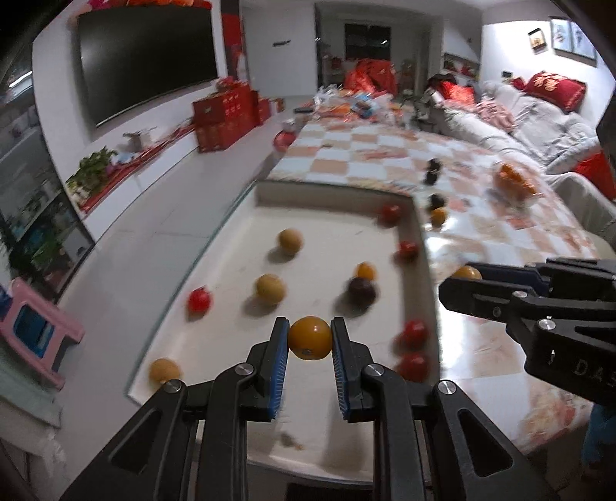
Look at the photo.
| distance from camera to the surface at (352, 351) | 9.1 centimeters |
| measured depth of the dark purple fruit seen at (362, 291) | 18.5 centimeters |
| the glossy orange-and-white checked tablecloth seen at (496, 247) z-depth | 25.3 centimeters |
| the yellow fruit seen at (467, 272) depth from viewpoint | 11.2 centimeters |
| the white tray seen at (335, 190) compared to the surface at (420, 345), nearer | The surface at (420, 345) |
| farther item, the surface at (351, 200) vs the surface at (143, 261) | The surface at (143, 261) |
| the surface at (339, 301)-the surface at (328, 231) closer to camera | The surface at (339, 301) |
